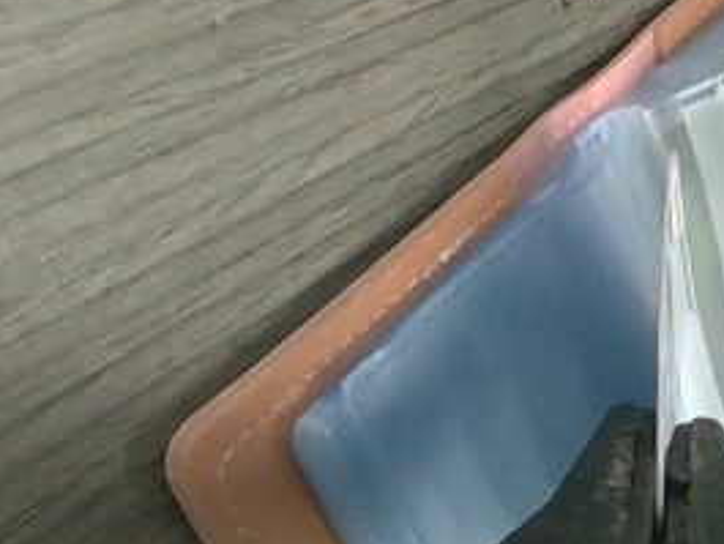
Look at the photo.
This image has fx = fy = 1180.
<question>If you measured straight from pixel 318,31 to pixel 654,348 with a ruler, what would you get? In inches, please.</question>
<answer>About 2.7in</answer>
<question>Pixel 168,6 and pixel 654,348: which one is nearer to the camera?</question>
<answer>Pixel 168,6</answer>
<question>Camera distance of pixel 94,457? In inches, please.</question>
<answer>About 4.9in</answer>
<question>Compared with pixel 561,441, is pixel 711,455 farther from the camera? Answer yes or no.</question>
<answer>No</answer>
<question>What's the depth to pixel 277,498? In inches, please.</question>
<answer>About 5.3in</answer>
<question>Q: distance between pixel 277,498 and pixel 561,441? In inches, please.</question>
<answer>About 1.8in</answer>
